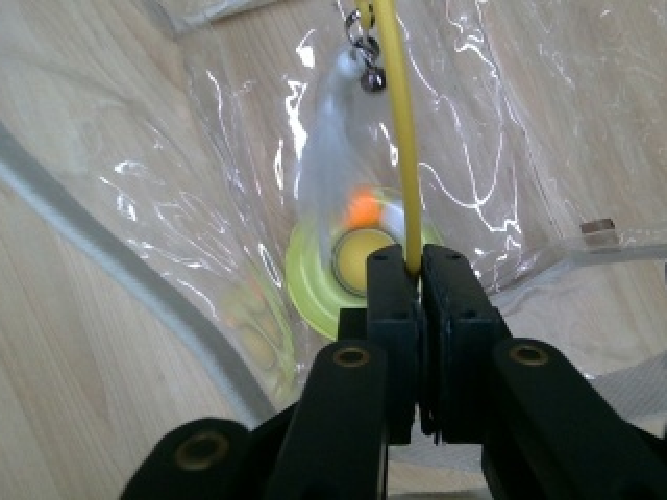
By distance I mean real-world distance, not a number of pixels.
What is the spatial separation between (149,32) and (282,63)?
0.083m

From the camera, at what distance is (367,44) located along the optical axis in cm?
29.2

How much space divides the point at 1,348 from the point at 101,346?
0.055m

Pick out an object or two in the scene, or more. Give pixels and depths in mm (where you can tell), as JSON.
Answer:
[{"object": "white feathery tuft", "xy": [326, 146], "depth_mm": 293}, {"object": "small metal ring", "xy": [361, 23]}, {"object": "disc", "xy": [313, 278]}, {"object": "yellow cord", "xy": [401, 126]}]

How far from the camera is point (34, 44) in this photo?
0.290 metres

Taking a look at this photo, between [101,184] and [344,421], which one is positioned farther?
[101,184]

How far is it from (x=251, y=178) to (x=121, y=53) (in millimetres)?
110

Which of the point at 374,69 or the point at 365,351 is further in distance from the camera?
the point at 374,69

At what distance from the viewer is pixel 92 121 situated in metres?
0.289

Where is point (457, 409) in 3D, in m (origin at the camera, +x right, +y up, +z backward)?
(0.023, -0.029, -0.080)

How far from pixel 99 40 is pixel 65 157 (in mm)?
75

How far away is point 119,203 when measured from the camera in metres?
0.288

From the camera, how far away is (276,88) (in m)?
0.293

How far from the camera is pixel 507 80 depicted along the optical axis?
0.299 metres

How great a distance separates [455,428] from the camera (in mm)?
81

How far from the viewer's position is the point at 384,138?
29.3cm

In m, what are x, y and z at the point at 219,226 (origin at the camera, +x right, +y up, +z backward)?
(-0.069, 0.015, -0.289)
